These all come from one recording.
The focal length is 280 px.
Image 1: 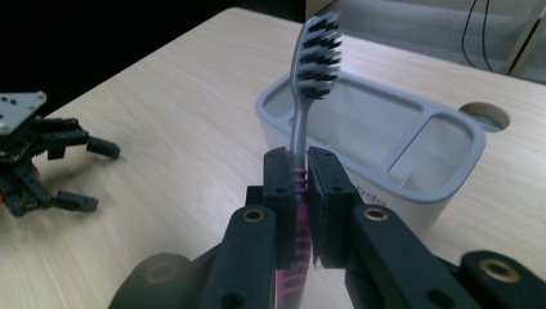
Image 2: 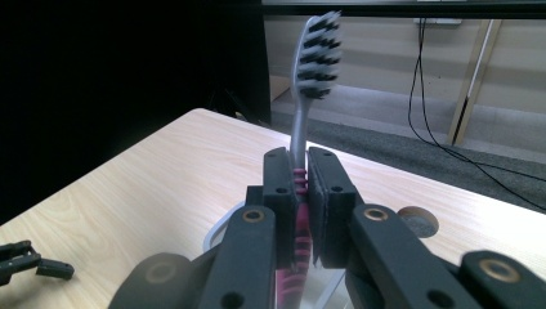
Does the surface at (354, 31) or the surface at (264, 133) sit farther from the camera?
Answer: surface at (354, 31)
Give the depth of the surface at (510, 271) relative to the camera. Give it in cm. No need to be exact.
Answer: 5
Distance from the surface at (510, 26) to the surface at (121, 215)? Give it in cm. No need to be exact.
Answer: 137
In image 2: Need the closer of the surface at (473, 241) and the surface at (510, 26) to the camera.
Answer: surface at (473, 241)
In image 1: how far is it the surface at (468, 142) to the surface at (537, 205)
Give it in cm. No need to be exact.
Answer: 14
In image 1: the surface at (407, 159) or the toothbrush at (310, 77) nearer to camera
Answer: toothbrush at (310, 77)
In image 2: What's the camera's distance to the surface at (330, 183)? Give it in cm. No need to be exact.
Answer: 8
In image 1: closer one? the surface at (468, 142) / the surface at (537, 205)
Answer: surface at (468, 142)
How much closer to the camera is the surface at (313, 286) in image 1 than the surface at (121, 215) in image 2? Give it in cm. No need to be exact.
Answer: 21
